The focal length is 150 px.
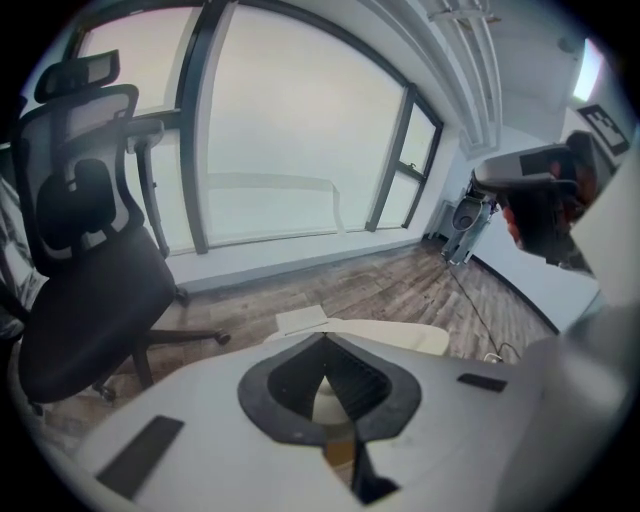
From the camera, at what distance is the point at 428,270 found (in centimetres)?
143.9

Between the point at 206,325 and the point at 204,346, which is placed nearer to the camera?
the point at 204,346

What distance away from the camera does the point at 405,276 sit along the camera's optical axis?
1252mm

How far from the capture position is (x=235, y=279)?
813mm

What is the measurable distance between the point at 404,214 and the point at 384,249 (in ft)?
3.209

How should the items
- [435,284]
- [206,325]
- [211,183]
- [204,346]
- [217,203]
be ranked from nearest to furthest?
[204,346]
[206,325]
[211,183]
[217,203]
[435,284]

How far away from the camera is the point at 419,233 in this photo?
206.4cm

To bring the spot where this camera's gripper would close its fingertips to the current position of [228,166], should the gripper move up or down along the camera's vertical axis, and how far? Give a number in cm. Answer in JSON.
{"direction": "up", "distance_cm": 60.1}

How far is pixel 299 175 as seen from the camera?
3.379ft

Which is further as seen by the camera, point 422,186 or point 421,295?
point 422,186

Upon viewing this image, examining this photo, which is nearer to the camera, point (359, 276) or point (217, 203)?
point (217, 203)

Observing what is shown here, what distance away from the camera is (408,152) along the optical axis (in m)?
1.422

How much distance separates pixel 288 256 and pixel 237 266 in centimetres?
34.1

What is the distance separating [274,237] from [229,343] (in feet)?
2.719

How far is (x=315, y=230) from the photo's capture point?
1.390 meters

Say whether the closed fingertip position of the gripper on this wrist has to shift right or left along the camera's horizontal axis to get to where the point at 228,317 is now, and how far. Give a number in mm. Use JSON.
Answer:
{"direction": "left", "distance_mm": 466}

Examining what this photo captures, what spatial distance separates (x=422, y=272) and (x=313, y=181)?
136.2 cm

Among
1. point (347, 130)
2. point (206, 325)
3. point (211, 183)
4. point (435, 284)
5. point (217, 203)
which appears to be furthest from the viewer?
point (435, 284)

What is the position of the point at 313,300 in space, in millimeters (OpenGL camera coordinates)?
(-48, -257, -847)

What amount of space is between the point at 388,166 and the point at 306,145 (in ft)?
3.046

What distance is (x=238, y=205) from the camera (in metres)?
0.921

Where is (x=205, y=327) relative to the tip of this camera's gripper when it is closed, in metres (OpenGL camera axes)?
(-0.549, -0.280, -0.450)

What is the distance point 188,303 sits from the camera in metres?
0.631

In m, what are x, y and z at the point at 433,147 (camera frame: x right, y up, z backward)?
(1.551, 1.513, -1.535)

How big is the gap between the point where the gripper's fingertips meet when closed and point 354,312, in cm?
79.0

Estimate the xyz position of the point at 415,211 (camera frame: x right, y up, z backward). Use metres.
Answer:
(1.437, 0.686, -2.050)

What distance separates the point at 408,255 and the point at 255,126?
1.861 m
